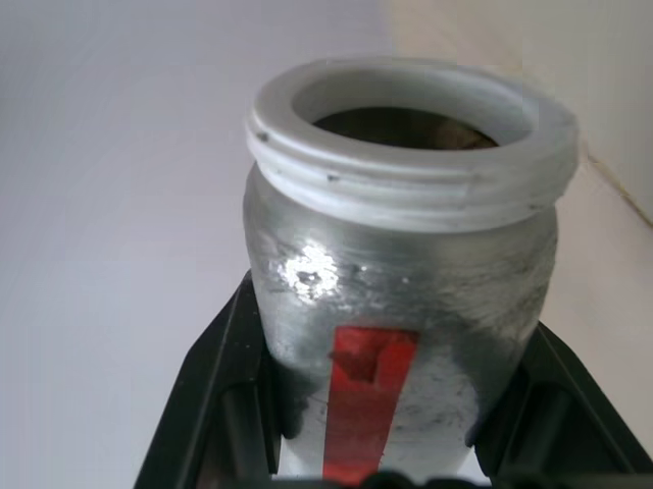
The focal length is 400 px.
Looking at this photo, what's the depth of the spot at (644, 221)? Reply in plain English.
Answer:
The depth of the spot at (644, 221) is 21.0 centimeters.
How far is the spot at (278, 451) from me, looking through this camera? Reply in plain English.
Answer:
Looking through the camera, the spot at (278, 451) is about 7.1 centimeters away.
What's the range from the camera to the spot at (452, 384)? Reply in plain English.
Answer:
In camera coordinates, the spot at (452, 384) has a depth of 5.9 centimeters.
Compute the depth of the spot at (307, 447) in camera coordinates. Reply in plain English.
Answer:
The depth of the spot at (307, 447) is 7.0 centimeters.
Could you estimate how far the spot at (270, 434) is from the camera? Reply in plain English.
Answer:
The camera sees the spot at (270, 434) at a depth of 6.6 centimeters.
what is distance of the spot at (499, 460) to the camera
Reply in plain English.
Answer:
The distance from the camera to the spot at (499, 460) is 6.9 centimeters.
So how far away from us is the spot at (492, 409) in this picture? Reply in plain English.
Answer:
The spot at (492, 409) is at a depth of 6.7 centimeters.
